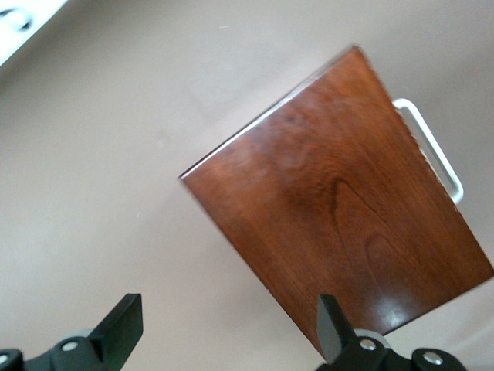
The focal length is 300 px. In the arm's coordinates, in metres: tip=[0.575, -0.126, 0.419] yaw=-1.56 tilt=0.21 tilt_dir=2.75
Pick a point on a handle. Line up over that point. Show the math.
Handle: pixel (448, 171)
Where the gripper would land: (255, 191)
Gap right in the picture ≈ 0.261 m
Gap up in the picture ≈ 0.012 m
Picture right, in the arm's axes = (cos(yaw), sin(yaw)) = (cos(-1.56), sin(-1.56)) = (0.011, -1.000)
Picture up, in the arm's axes = (-sin(yaw), cos(yaw)) = (1.000, 0.011)
Move = gap right · picture right + gap up · picture up = 0.261 · (0.011, -1.000) + 0.012 · (1.000, 0.011) = (0.015, -0.261) m
New position = tip + move = (0.575, -0.126) + (0.015, -0.261) = (0.590, -0.387) m
Distance to move = √(0.015² + (-0.261)²) = 0.261 m
Lined up to begin with (within 0.02 m)? 0.261 ≥ 0.02, so no
